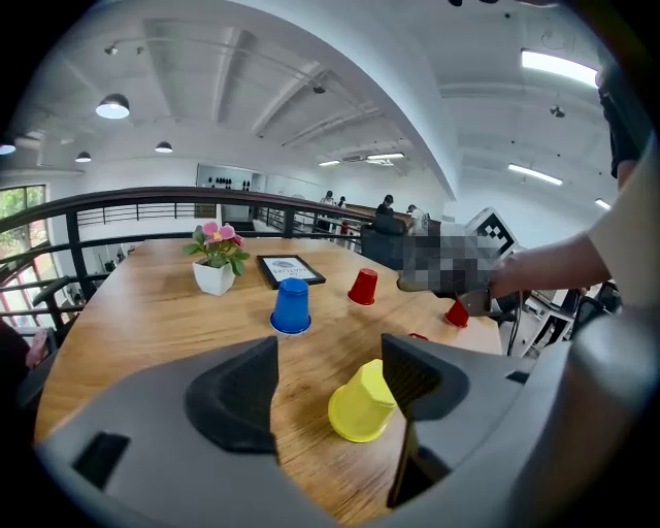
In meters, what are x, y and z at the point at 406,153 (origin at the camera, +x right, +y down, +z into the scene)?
(2.120, -3.020, 3.514)

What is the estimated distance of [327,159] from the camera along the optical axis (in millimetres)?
5306

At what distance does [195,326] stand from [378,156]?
4.922 m

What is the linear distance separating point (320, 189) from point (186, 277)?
19.712 ft

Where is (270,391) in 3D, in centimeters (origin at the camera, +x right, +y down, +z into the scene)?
(-3.2, 7.0, 6.7)

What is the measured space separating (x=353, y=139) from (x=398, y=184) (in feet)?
6.358

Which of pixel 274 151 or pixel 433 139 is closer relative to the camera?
pixel 433 139

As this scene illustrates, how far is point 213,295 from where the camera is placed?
0.901 ft

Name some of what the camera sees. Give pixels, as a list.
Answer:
- curved railing (124, 200)

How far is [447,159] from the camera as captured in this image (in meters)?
2.159

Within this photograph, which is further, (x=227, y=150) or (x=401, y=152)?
(x=227, y=150)

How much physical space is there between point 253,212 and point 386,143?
4796mm

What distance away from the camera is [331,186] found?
5.658 meters

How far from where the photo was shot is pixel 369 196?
502.6 centimetres

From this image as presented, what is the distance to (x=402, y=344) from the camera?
7.0 cm

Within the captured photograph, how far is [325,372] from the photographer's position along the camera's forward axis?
0.185 m

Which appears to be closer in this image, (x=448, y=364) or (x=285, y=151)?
(x=448, y=364)

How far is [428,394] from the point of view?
4.4 cm
